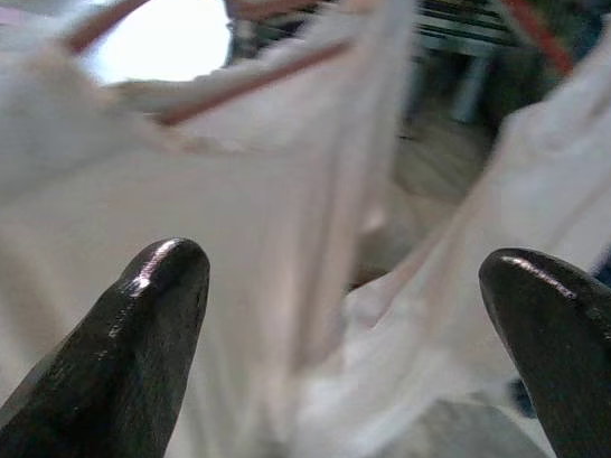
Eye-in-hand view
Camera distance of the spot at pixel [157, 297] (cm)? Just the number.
7.6
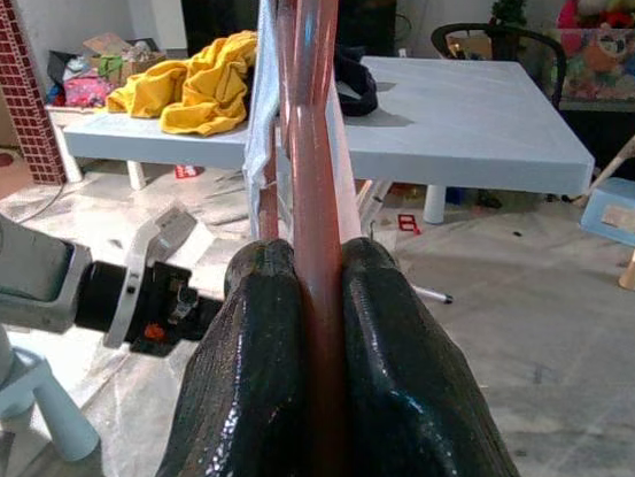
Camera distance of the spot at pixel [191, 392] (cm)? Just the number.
6.1
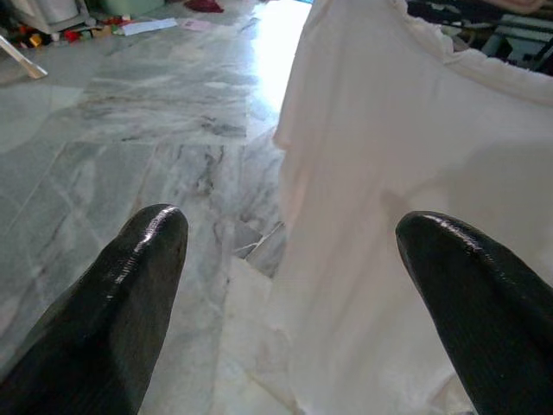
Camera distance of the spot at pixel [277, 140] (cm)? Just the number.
50.5
